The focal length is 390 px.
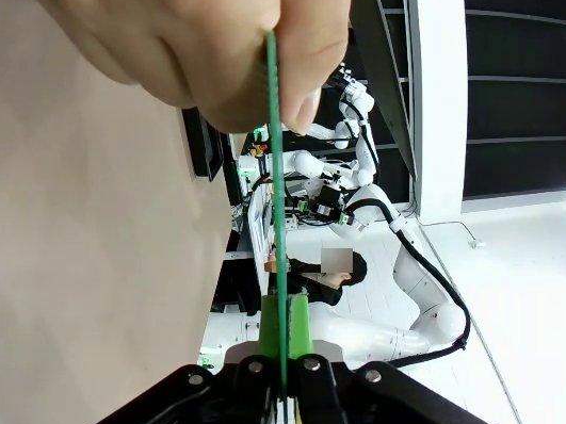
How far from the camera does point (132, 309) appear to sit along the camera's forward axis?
0.396 meters

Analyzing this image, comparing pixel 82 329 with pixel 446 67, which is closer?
pixel 82 329

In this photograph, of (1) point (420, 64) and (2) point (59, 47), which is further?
(1) point (420, 64)

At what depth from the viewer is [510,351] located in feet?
9.607

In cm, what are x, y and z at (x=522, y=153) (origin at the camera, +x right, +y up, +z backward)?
(342.7, 83.6, -475.0)

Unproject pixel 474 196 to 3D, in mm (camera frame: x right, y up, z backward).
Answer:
(2744, 224, -5066)

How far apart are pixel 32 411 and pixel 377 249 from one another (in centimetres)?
465.5

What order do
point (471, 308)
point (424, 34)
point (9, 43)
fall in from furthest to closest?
point (424, 34)
point (471, 308)
point (9, 43)

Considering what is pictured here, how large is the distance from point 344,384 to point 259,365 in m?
0.026

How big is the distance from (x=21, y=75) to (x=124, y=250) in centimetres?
22.1

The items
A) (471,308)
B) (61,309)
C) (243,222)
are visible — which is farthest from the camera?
(471,308)

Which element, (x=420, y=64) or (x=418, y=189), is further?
(x=418, y=189)

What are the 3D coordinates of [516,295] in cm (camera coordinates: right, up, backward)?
(246.3, -88.3, -350.0)

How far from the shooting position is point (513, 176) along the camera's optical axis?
16.150 feet

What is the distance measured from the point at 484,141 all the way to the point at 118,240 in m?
5.272

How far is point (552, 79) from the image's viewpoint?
4.214 m

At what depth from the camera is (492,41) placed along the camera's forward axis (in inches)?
159.40

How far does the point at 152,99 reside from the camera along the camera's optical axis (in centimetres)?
51.5

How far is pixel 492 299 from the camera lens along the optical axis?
11.545ft

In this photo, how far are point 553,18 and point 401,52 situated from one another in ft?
7.690

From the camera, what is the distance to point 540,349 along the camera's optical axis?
9.287 feet

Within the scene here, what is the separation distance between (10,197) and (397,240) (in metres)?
4.835

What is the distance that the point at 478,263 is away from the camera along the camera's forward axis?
4.055 m
